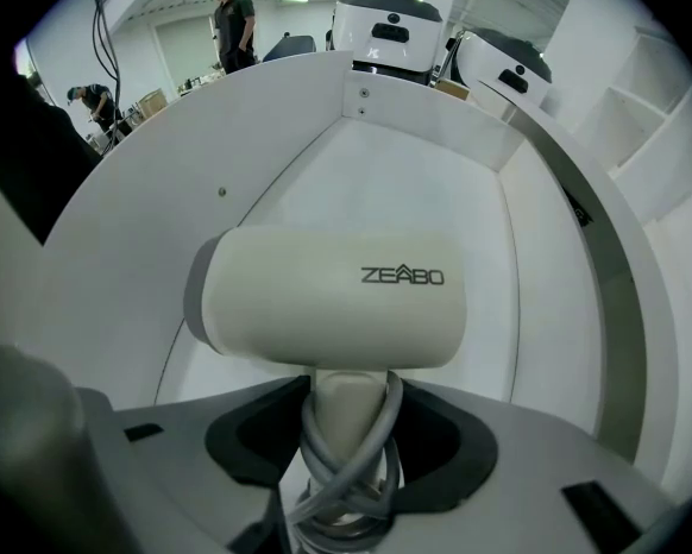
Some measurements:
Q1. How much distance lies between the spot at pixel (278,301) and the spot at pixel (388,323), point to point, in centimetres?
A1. They're about 4.6 centimetres apart.

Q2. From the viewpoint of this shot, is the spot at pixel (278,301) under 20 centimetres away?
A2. yes

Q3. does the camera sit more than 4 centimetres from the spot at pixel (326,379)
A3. yes

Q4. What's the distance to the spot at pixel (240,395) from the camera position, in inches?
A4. Around 2.4 inches.

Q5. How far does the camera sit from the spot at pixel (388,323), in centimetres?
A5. About 6.9 centimetres.

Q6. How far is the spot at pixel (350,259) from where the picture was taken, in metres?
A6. About 0.072 metres.

